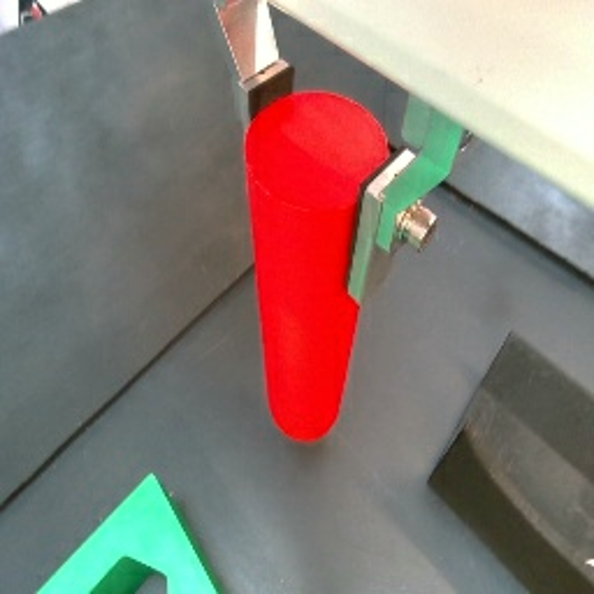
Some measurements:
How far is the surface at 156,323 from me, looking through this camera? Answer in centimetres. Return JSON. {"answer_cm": 31.1}
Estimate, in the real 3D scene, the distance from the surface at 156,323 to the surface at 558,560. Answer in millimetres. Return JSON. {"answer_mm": 299}
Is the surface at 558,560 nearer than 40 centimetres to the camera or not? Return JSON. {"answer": true}
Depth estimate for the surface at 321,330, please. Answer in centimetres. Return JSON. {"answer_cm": 15.9}
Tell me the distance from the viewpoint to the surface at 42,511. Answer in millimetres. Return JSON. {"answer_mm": 262}
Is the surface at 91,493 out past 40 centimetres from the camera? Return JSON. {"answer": false}
